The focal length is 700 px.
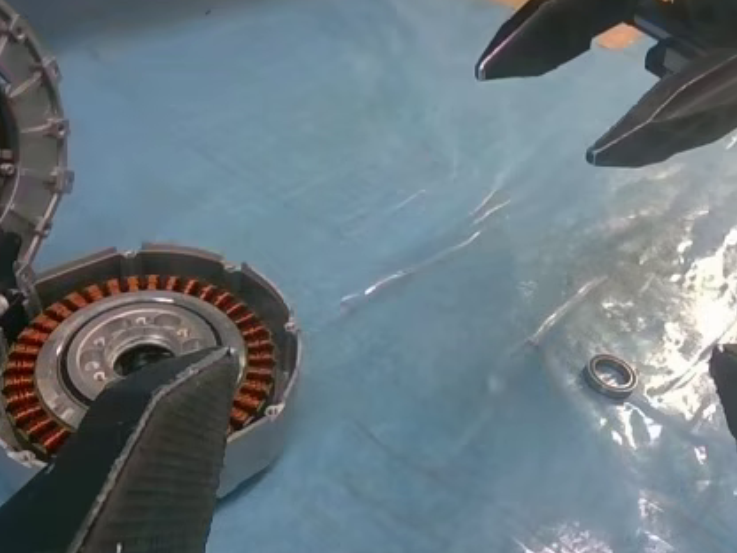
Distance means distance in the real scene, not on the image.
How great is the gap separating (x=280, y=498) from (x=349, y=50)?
1.137 ft

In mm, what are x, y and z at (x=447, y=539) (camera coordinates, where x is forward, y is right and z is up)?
(206, 24, -80)

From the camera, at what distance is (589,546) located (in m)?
0.209

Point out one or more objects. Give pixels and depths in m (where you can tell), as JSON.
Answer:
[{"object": "motor housing", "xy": [135, 362]}, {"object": "blue sheet", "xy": [415, 146], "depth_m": 0.390}, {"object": "small washer", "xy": [608, 373], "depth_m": 0.270}]

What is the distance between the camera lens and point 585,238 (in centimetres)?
34.1

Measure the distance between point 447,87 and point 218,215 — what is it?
202 millimetres

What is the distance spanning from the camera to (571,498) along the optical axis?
0.222 metres

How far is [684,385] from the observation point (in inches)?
10.61

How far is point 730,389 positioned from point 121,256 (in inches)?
7.51

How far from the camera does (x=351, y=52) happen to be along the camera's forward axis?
18.84 inches

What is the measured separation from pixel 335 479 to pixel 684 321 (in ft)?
0.578

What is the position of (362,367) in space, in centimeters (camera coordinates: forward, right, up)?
(25.7, -0.2, -3.4)

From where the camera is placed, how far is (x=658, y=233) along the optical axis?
0.354 m

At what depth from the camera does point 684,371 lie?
0.276 m

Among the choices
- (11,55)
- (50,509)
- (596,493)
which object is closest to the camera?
(50,509)

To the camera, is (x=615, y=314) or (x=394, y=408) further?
(x=615, y=314)

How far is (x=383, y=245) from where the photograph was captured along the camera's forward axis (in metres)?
0.316

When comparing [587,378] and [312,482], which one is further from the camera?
[587,378]
